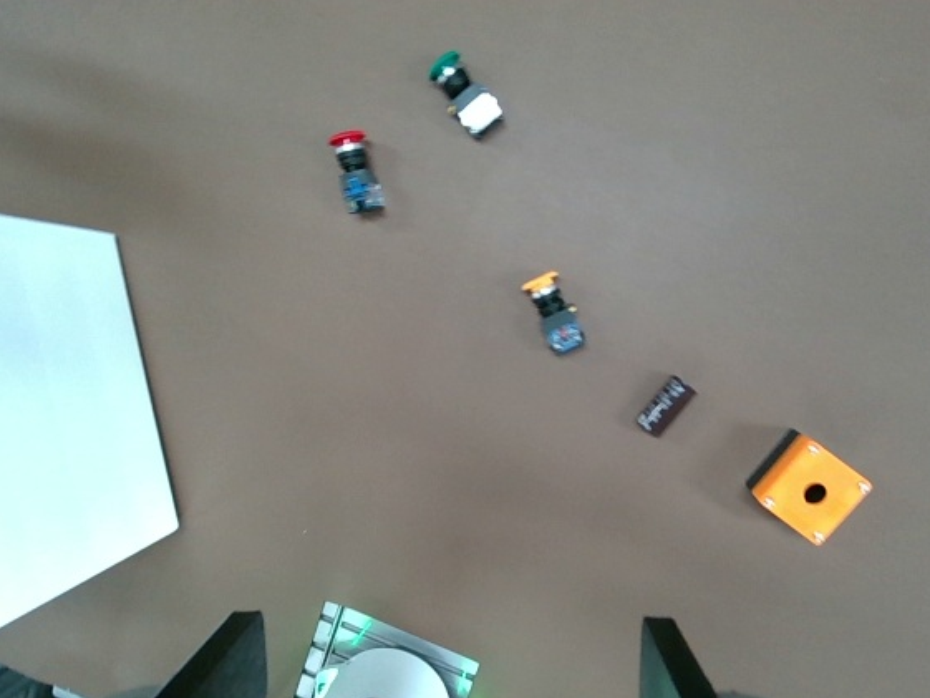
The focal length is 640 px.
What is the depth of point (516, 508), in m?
0.715
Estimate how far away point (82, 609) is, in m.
0.814
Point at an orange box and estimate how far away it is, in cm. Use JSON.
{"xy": [801, 483], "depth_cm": 60.7}
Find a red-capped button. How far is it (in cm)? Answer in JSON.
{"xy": [343, 138], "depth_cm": 64.0}
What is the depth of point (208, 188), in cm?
70.3
